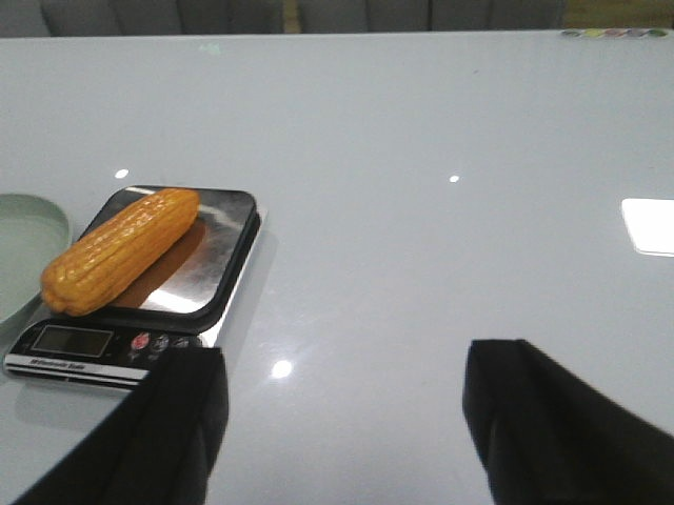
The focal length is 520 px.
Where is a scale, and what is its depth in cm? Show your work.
Location: (174, 307)
Edge pixels: (55, 379), (259, 227)
Span in pixels = sqrt((259 - 55)^2 + (379 - 227)^2) = 254 px
Real span: about 18.4 cm
Depth = focal length * real span / span in pixels = 520 * 18.4 / 254 = 37.7 cm
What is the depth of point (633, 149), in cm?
52.1
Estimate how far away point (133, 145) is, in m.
0.606
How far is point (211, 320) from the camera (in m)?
0.372
